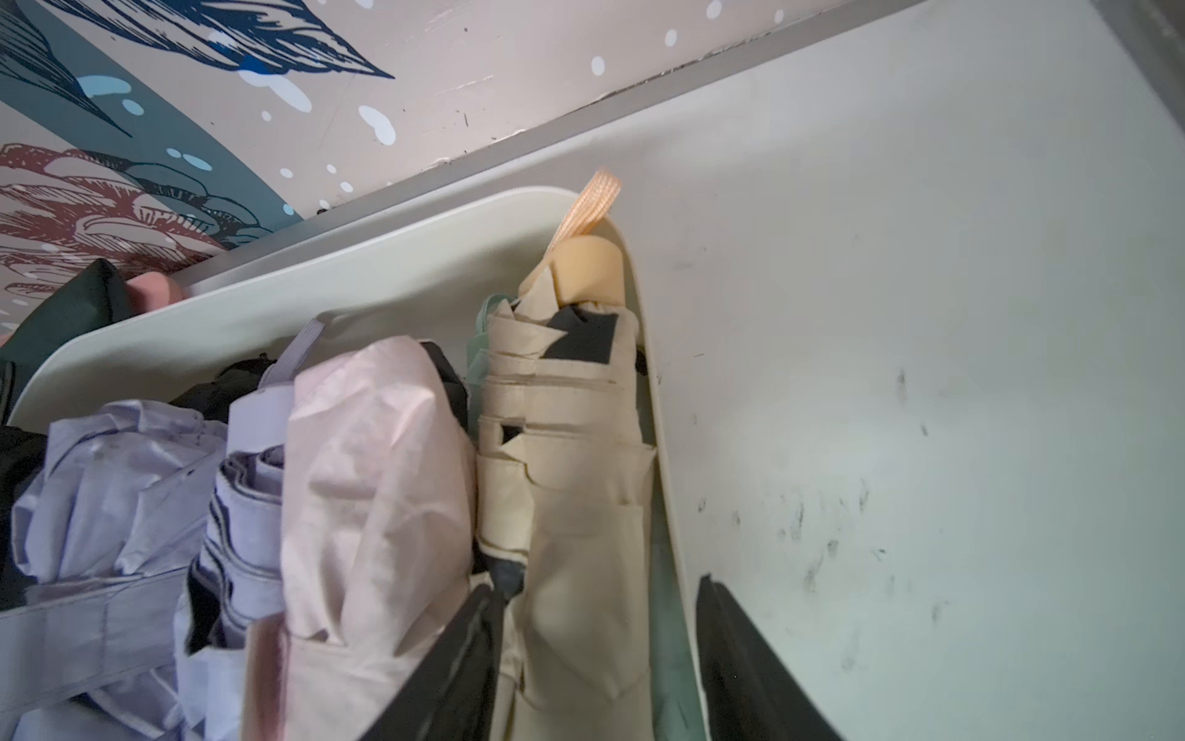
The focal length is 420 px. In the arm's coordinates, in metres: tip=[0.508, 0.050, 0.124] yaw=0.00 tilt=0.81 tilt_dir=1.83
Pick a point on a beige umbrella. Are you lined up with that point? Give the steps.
Beige umbrella: at (565, 462)
Spot straight below the gripper: (600, 601)
Offset right in the image ≈ -0.009 m
Offset up in the image ≈ 0.030 m
Image right, in the arm's axes = (cos(yaw), sin(yaw)) = (cos(0.00), sin(0.00)) = (1.000, 0.000)
Image up, in the arm's axes = (-sin(yaw), cos(yaw)) = (0.000, 1.000)
Move = offset right · image right + offset up · image up = -0.009 · (1.000, 0.000) + 0.030 · (0.000, 1.000) = (-0.009, 0.030) m
New position = tip + move = (0.508, 0.050) + (-0.009, 0.030) = (0.499, 0.080) m
Distance to move = √((-0.009)² + 0.030²) = 0.031 m
Lined up (within 0.02 m)? 0.031 ≥ 0.02, so no
